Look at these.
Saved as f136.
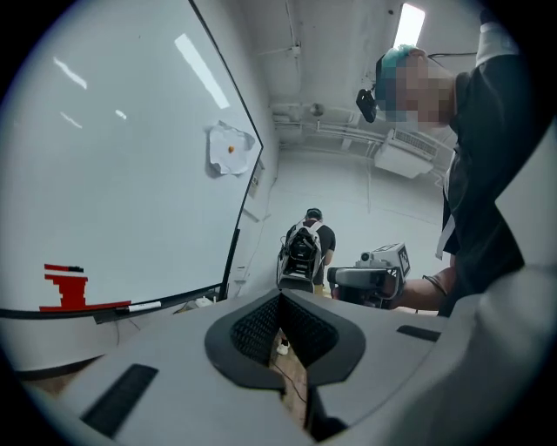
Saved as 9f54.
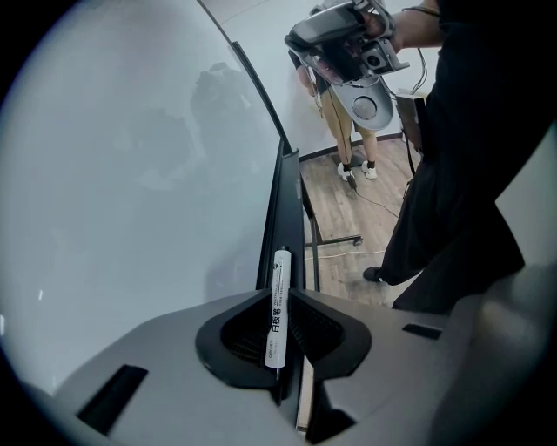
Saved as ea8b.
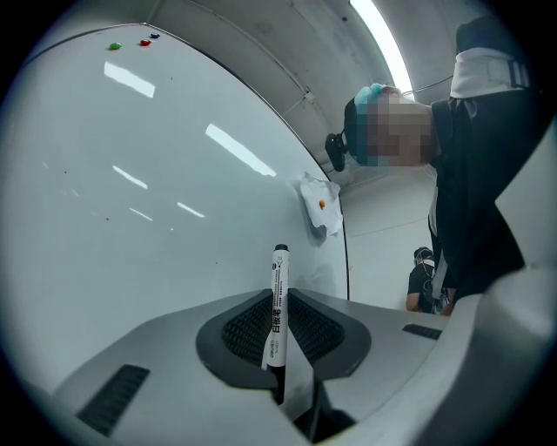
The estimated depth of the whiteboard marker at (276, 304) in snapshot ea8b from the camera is 0.3 ft.
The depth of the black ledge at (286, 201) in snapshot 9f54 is 0.6 ft.
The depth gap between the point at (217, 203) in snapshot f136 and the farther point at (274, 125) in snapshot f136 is 4.3 ft.
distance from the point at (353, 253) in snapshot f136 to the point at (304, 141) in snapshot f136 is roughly 7.1 ft
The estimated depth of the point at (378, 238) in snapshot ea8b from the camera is 5.2 ft.
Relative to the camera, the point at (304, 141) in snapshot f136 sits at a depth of 7.3 ft.
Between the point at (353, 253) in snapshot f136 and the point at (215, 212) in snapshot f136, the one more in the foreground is the point at (215, 212) in snapshot f136.
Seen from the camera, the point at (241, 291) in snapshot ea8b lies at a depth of 0.5 ft.
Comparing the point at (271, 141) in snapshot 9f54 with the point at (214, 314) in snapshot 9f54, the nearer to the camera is the point at (214, 314) in snapshot 9f54.
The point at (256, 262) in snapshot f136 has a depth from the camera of 6.7 ft.
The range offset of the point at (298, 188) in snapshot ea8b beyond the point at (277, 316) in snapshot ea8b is 0.8 ft.
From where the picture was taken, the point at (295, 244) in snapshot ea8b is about 0.9 ft away.
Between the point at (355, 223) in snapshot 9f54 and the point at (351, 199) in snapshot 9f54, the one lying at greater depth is the point at (351, 199) in snapshot 9f54.
